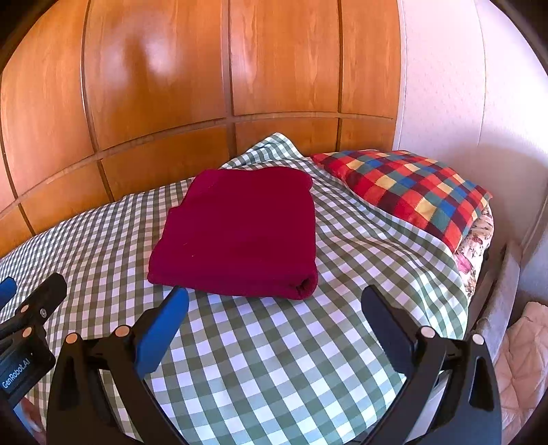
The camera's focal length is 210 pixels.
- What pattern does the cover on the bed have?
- Green and white checks
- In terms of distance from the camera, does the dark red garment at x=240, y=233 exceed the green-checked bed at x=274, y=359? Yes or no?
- Yes
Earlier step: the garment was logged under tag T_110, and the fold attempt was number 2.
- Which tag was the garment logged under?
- T_110
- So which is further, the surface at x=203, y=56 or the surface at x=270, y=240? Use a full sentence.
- Looking at the surface at x=203, y=56 and the surface at x=270, y=240, the one further back is the surface at x=203, y=56.
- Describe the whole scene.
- A bed with a checked cover stands against a wooden headboard, with a dark red cloth item lying on it and a colourful pillow at the right. Black gripper parts reach in from the bottom and left edges of the photo. A pale wall and some draped fabric can be seen on the right.
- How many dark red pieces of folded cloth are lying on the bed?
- There is one dark red piece of folded cloth on the bed.
